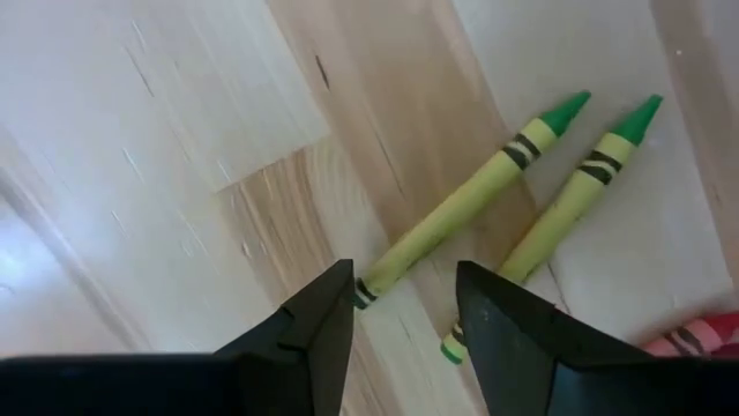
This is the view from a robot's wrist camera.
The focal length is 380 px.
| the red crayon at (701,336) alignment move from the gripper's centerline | 8.9cm right / 1.9cm down |
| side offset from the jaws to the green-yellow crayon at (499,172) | 2.5cm right |
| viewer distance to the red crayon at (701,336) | 11.2cm |
